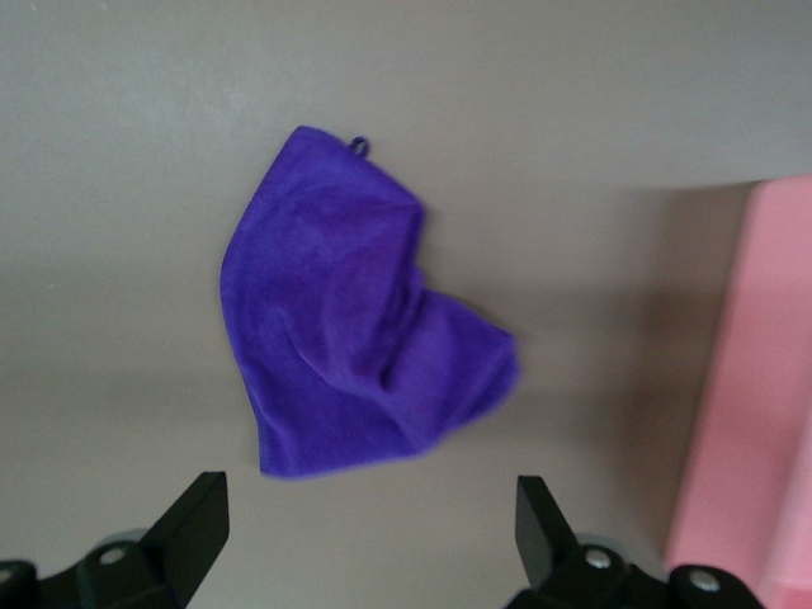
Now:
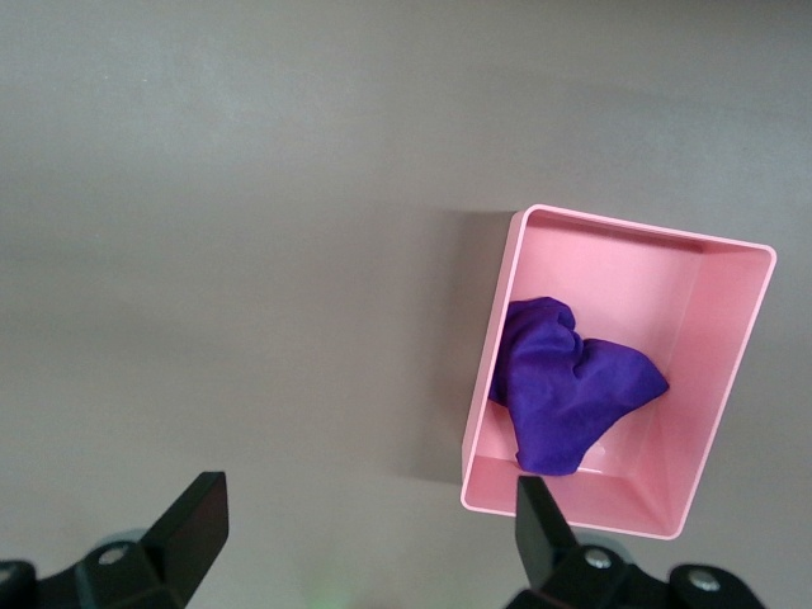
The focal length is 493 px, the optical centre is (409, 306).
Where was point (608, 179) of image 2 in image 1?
out of view
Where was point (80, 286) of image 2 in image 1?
[31, 371]
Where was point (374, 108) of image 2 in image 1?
[514, 20]
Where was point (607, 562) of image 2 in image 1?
on the gripper
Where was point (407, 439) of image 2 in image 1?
hidden
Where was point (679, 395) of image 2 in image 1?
out of view
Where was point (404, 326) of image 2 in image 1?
[572, 391]
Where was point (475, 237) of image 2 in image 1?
[690, 234]
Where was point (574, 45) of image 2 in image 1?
out of view
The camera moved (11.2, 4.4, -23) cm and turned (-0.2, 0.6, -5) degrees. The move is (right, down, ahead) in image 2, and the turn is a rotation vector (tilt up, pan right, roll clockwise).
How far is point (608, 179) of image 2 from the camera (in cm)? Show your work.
Match in image 1: out of view, so can't triangulate
Estimated depth ≈ 53.7 cm
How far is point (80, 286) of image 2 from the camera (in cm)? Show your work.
Match in image 1: (31, 371)
Lens distortion: small
Without the rotation = (31, 371) rotated by (0.2, -0.6, 5) degrees = (19, 336)
Parallax in x = 19 - 80 = -61 px
Pixels from centre = 19 - 409 = -390 px
Depth = (focal length · move right - pixels from centre · move ahead) / parallax = (493 · 11.2 - (-390) · (-23)) / (-61) = (5521.6 - 8970) / (-61) = -3448.4 / (-61) = 56.5 cm
